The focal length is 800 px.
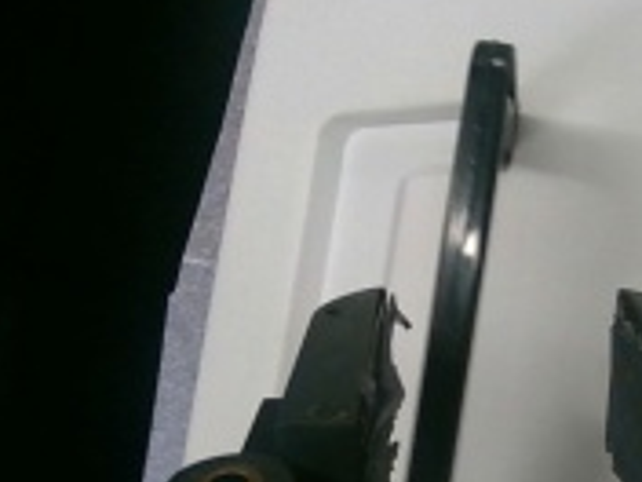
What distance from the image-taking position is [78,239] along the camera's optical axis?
1059 millimetres

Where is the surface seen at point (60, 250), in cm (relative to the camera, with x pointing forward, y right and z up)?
(104.8, -32.1, -1.4)

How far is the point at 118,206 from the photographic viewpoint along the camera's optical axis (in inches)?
42.41

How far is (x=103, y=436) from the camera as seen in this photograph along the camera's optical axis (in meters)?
1.123

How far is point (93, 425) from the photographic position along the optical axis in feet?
3.648

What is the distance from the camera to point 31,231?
1.023 metres

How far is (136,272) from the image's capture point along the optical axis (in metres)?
1.113

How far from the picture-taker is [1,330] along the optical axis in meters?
1.027

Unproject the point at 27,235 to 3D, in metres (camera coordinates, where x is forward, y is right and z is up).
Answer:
(1.023, -0.351, 0.004)

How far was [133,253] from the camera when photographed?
3.616ft

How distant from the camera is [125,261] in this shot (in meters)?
1.101
